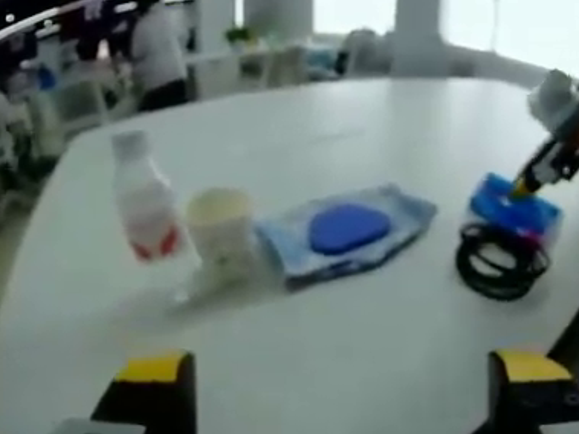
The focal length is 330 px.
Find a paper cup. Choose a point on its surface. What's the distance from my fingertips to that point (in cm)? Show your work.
Where the fingertips would meet: pixel (331, 348), depth ≈ 12.4 cm
Paper cup: pixel (220, 213), depth ≈ 30.7 cm
Forward = object depth - fingertip depth = 30.7 - 12.4 = 18.3 cm
Right of the fingertips ≈ -11.3 cm
Down from the fingertips ≈ -6.0 cm
Straight-line distance = √(forward² + right² + down²) = √(18.3² + (-11.3)² + (-6.0)²) = 22.3 cm
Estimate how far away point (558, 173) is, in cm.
35.5
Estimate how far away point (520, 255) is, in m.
0.357
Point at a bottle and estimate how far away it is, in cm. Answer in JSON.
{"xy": [142, 190], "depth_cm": 23.1}
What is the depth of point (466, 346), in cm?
26.5
